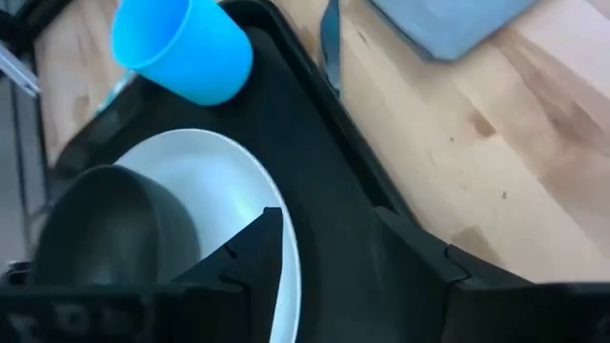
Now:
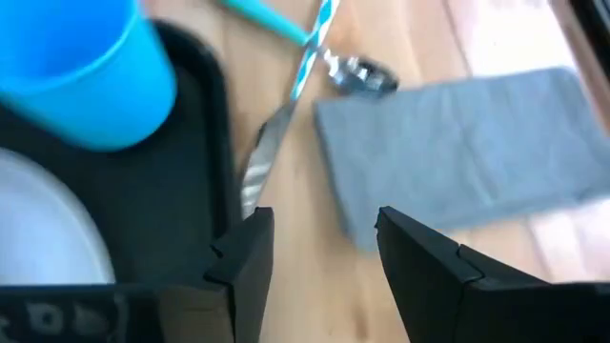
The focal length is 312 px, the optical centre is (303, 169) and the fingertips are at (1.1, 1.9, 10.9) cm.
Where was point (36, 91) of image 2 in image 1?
[150, 63]
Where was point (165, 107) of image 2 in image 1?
[247, 56]
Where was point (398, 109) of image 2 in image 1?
out of view
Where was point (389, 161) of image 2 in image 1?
out of view
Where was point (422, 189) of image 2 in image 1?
out of view
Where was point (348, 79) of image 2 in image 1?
out of view
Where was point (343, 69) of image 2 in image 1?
out of view
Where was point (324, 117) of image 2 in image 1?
out of view
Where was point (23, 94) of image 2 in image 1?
[142, 67]
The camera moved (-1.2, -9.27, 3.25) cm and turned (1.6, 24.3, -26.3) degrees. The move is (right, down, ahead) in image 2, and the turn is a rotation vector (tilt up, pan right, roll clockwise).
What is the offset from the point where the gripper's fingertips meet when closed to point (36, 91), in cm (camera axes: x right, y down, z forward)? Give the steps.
Same point in image 1: (150, 63)
Lens distortion: small
Without the rotation = (150, 63) rotated by (-1.6, -24.3, 26.3) degrees = (34, -71)
Parallax in y = -71 - 91 = -162 px
Pixels from centre = -71 - 169 = -240 px
Depth = (focal length * move down - pixels from centre * move ahead) / parallax = (312 * (-9.27) - (-240) * 3.25) / (-162) = (-2892.24 - (-780)) / (-162) = -2112.24 / (-162) = 13.0 cm
Right of the camera ≈ -11.3 cm
Down from the camera ≈ -3.3 cm
From the fingertips = (right, down, depth) - fingertips = (-11.3, -3.3, 13.0) - (1.1, 1.9, 10.9) = (-12.4, -5.2, 2.1) cm
If I closed now, would that point be between the fingertips? no
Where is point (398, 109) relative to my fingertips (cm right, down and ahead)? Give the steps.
Same point in image 1: out of view, so can't triangulate
Depth by eye ≈ 24.9 cm
Right of the camera = (x - centre x) * depth / focal length = (398 - 303) * 24.9 / 312 = 7.6 cm
Down from the camera = (y - centre y) * depth / focal length = (109 - 169) * 24.9 / 312 = -4.8 cm
From the fingertips = (right, down, depth) - fingertips = (7.6, -4.8, 24.9) - (1.1, 1.9, 10.9) = (6.5, -6.7, 14.0) cm
If I closed now, would that point be between the fingertips? no
